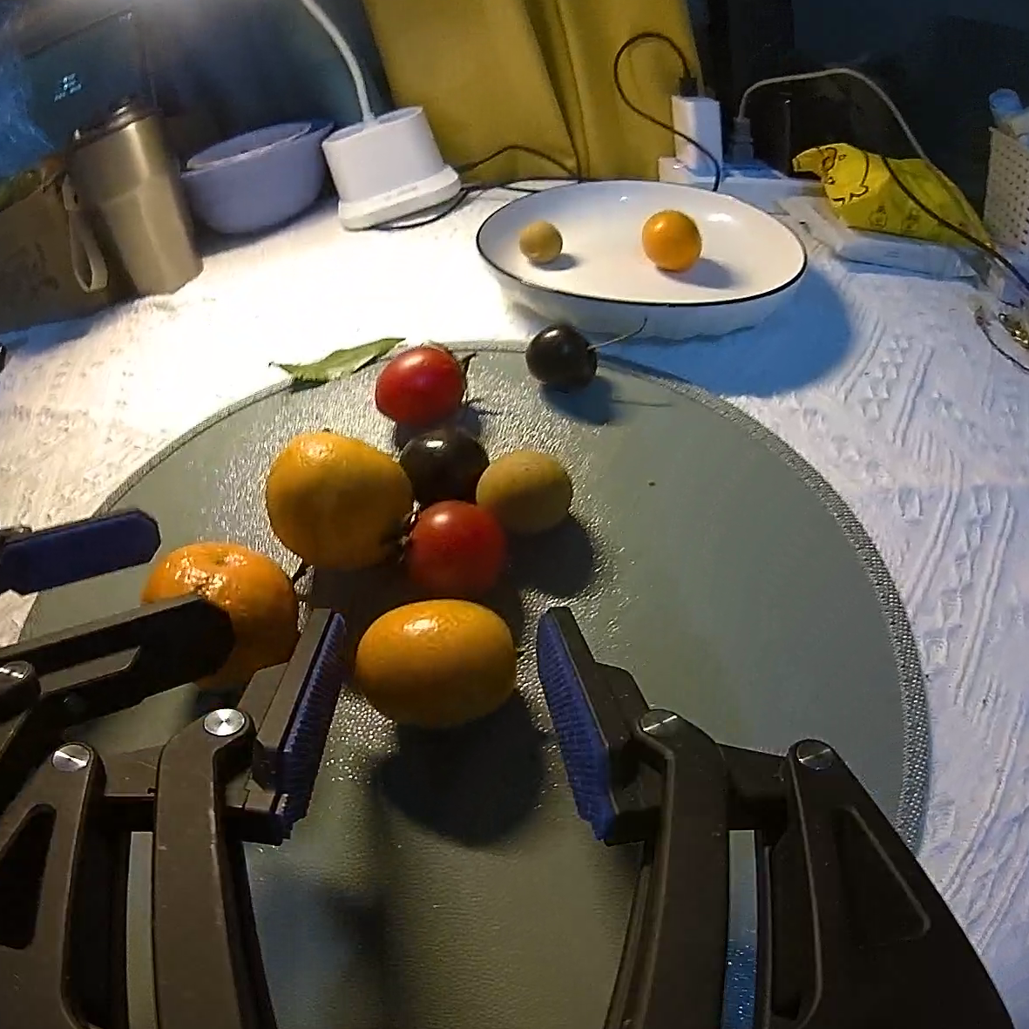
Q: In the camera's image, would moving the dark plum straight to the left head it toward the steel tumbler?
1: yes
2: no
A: 1
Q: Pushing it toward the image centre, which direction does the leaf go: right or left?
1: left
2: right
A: 2
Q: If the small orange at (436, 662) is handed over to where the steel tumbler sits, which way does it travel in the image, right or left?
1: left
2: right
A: 1
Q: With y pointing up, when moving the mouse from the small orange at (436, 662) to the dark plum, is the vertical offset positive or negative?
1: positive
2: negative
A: 1
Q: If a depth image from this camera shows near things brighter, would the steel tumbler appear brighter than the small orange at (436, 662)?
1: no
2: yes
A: 1
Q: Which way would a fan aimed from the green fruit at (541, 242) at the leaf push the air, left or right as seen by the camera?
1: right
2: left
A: 2
